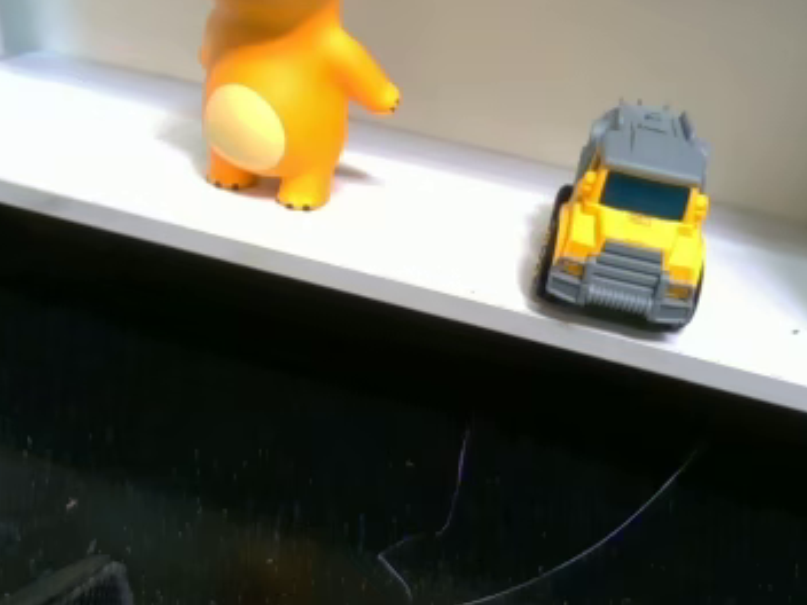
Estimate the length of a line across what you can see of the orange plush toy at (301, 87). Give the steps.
Actual size ≈ 8.0 cm
Opposite edges: (204, 95), (390, 81)
Size in the image = √((390 - 204)² + (95 - 81)²) = 187 px
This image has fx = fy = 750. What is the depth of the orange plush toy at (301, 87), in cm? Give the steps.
Distance from the camera = focal length · actual size / size in the image = 750 · 8.0 / 187 = 32.1 cm
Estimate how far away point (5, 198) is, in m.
0.334
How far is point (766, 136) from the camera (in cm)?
42.0
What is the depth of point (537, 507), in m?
0.342
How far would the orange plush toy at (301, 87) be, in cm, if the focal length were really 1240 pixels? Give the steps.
Distance from the camera = focal length · actual size / size in the image = 1240 · 8.0 / 187 = 53.0 cm
